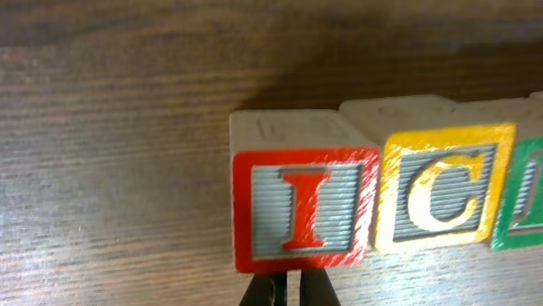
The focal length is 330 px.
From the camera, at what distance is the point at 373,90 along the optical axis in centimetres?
9.2

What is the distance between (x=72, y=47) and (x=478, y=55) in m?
0.11

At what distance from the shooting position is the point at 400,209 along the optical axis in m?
0.07

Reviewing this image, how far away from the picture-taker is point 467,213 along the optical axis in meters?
0.07

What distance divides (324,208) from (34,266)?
9.1 cm

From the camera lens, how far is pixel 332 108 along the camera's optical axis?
93 millimetres

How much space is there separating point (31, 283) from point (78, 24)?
79mm

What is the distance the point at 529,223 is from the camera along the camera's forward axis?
0.251ft

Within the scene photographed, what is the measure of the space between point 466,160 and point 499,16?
0.160ft

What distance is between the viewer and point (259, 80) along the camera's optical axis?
88 mm

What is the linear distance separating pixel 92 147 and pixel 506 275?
155 mm

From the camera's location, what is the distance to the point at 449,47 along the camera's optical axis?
0.09 m

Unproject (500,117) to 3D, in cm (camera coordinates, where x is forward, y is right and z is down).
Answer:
(7.6, 5.5, -0.8)

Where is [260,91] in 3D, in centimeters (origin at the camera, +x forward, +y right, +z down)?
(8.9, -0.3, -1.6)

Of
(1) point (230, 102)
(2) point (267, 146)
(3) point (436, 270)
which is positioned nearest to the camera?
(2) point (267, 146)

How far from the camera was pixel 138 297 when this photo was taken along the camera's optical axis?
0.354 ft

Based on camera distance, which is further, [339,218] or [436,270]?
[436,270]

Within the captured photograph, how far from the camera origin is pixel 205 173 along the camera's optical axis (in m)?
0.10

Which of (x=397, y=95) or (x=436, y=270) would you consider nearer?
(x=397, y=95)

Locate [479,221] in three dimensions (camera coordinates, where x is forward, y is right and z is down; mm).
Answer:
(75, 49, 16)

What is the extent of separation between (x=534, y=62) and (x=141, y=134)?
115 millimetres

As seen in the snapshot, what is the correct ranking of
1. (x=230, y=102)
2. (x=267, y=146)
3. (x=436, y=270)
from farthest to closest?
(x=436, y=270) → (x=230, y=102) → (x=267, y=146)
